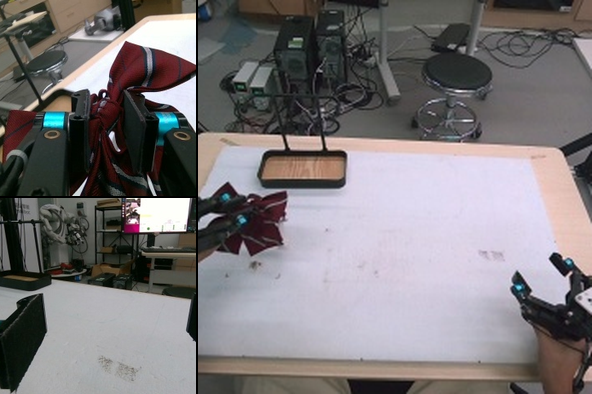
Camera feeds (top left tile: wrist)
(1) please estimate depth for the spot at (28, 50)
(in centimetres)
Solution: 192 cm
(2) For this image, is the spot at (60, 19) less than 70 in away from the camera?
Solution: no
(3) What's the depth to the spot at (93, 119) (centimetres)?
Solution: 10 cm
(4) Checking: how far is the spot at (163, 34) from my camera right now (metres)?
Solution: 0.57 m
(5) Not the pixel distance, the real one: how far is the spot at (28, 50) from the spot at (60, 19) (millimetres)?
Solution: 1112 mm
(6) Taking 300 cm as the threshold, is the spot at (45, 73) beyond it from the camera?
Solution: no
